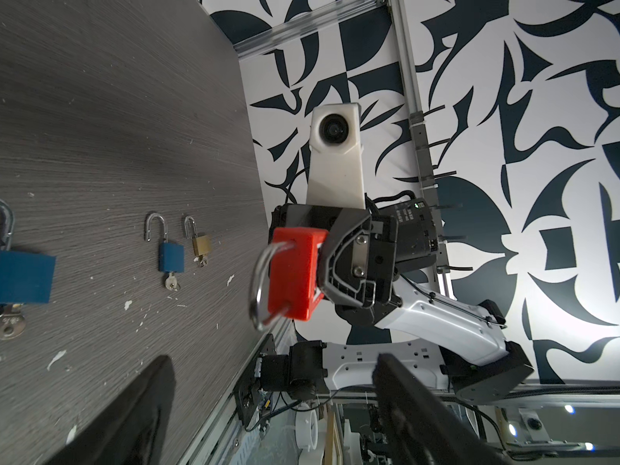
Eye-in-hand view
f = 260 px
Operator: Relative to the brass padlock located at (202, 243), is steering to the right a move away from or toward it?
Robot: away from
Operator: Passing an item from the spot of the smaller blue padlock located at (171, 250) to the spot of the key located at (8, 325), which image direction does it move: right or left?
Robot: left
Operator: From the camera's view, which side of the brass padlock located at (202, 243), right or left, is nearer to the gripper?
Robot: right
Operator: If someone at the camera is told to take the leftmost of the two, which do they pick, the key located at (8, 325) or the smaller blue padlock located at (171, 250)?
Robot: the key
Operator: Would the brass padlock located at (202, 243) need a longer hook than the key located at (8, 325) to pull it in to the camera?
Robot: yes
